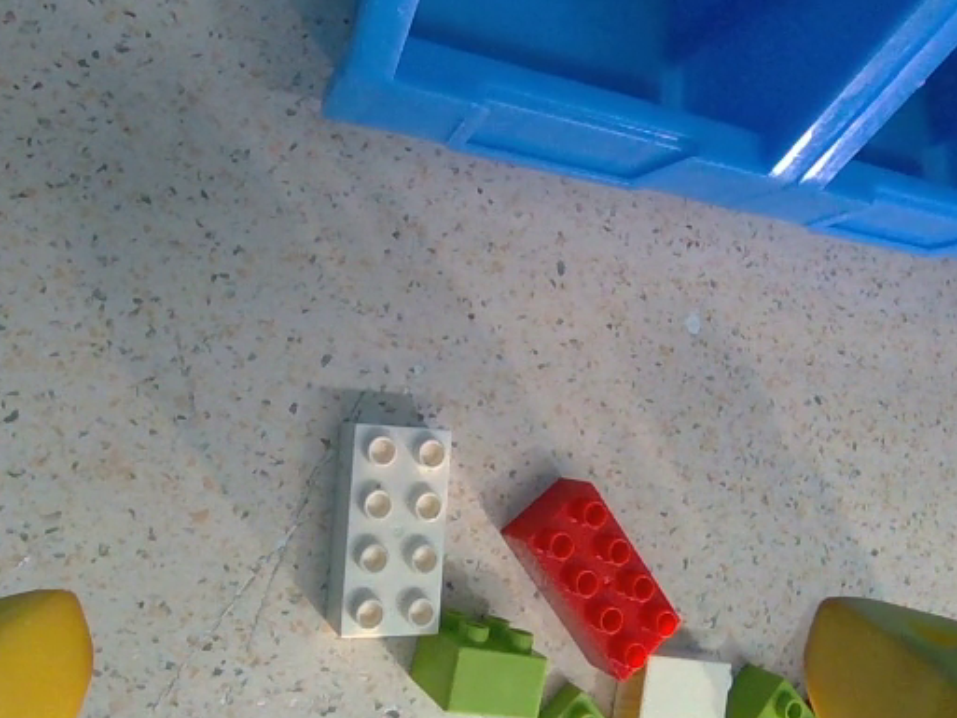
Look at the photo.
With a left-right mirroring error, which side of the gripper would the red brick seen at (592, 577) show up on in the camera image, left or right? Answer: Left.
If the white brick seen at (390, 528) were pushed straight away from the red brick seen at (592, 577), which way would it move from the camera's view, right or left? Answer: Left.
